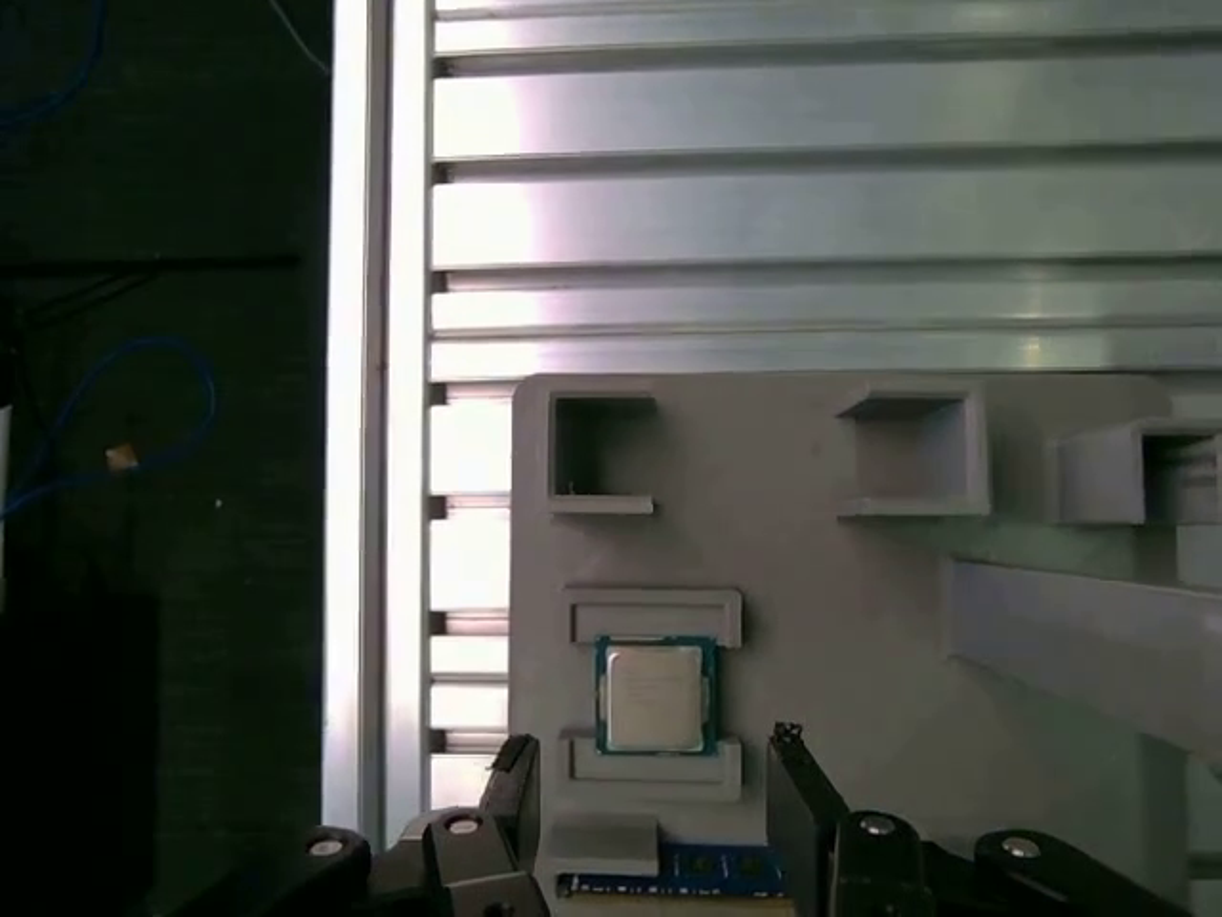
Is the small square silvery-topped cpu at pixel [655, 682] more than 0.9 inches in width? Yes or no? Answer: Yes.
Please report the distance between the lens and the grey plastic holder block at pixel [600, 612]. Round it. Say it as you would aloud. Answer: Ten inches.
